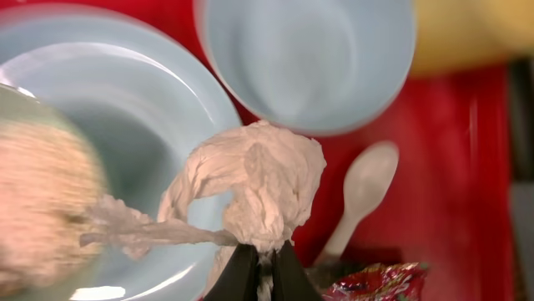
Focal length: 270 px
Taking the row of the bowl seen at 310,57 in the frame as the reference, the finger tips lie below it.
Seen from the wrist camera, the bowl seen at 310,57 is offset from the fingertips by 30mm right.
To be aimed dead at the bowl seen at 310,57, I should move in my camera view up.
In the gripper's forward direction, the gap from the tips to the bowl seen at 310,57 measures 125mm.
